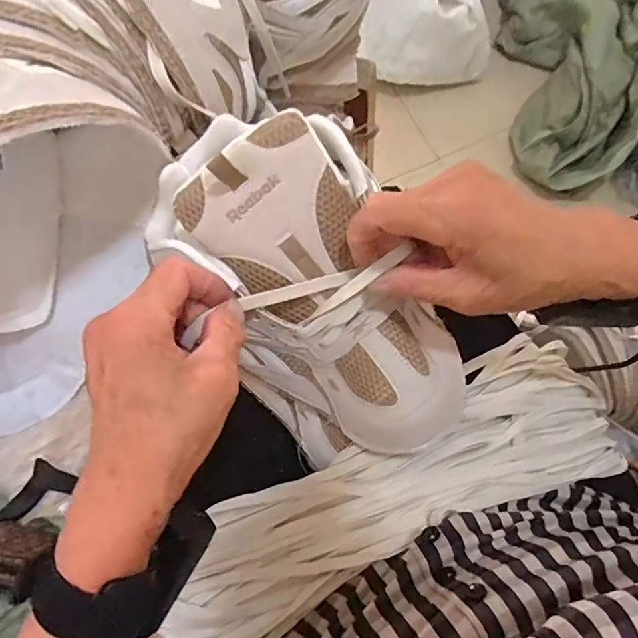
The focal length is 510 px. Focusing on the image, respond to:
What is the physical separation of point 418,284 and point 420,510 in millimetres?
153

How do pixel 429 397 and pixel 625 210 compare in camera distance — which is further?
pixel 625 210

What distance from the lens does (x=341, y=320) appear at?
309mm

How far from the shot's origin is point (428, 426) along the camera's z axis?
30.8 centimetres

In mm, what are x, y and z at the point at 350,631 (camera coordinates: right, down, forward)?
(18, 184, 278)

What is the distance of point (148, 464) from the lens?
21.3 cm

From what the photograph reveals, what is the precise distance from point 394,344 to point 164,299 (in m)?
0.137

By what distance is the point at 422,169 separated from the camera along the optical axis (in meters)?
1.015

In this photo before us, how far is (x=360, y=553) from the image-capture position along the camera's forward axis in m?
0.314

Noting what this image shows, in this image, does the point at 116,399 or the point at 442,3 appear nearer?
the point at 116,399

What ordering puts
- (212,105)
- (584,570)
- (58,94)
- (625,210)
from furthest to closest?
(625,210), (212,105), (58,94), (584,570)

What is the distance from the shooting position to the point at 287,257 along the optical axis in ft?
0.967

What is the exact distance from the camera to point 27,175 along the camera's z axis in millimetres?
339

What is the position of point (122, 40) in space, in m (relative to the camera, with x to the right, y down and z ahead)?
(-0.115, -0.162, 0.324)

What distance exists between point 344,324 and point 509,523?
6.46 inches

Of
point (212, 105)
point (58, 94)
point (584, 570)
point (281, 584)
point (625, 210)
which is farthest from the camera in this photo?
point (625, 210)

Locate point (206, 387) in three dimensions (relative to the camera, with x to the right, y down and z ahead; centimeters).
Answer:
(-5.1, 3.2, 23.2)

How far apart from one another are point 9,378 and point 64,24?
0.233 m

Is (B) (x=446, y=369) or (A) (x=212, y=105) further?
(A) (x=212, y=105)

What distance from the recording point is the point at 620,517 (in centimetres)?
29.6

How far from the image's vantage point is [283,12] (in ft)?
1.272

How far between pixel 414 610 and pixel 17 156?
36.1 centimetres

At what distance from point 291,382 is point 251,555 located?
119 millimetres
